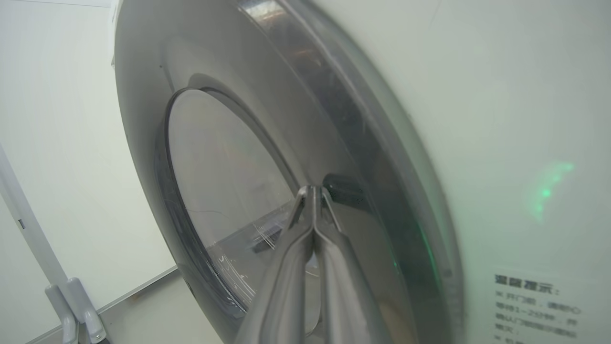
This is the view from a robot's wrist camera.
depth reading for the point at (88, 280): 0.82 metres
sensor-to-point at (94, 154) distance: 0.83 metres
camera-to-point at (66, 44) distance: 0.76 metres
